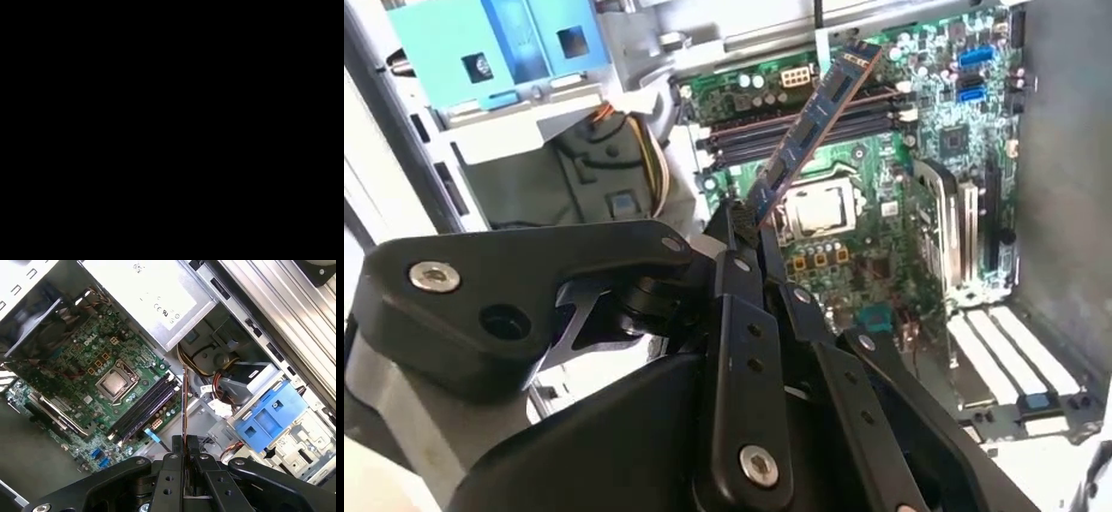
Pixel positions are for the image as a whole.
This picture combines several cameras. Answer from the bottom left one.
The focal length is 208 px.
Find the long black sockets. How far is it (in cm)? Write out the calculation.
Position in the image: (144, 410)
Edge pixels: (138, 400), (152, 415)
Size in pixels = √((152 - 138)² + (415 - 400)²) = 21 px
Physical size ≈ 3.8 cm
Distance = focal length · physical size / size in pixels = 208 · 3.8 / 21 = 37.6 cm
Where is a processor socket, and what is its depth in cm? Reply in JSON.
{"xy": [113, 383], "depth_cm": 37.0}
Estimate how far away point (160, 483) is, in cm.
8.8
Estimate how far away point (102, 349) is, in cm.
36.6
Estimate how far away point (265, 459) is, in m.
0.25
